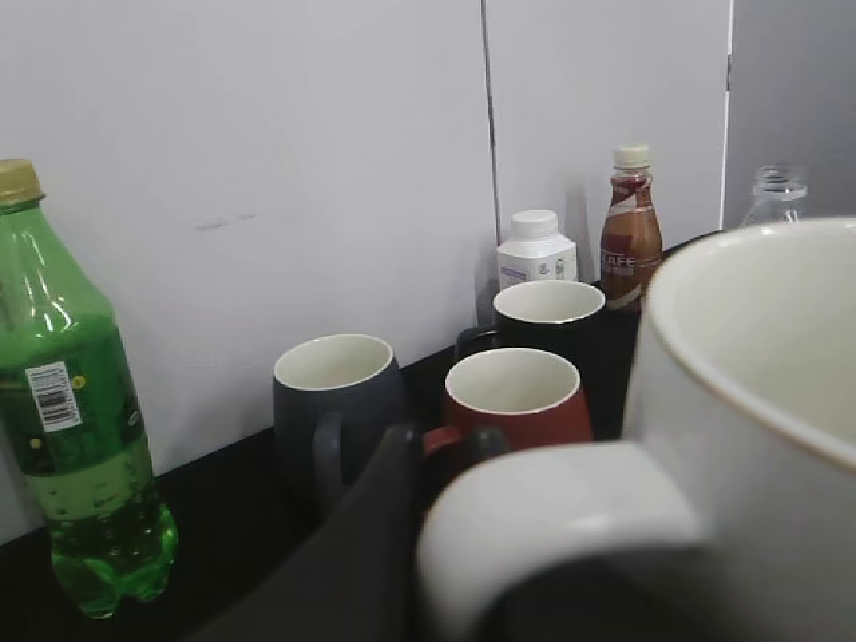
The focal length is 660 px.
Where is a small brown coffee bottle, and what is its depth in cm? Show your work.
Location: (631, 241)
Opposite edges: (631, 146), (631, 310)
Size in the image = 310 - 146 = 164 px
Physical size ≈ 15.7 cm
Distance from the camera = focal length · physical size / size in the image = 660 · 15.7 / 164 = 63.2 cm
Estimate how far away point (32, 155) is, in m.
0.38
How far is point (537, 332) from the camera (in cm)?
45.5
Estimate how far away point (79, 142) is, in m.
0.40
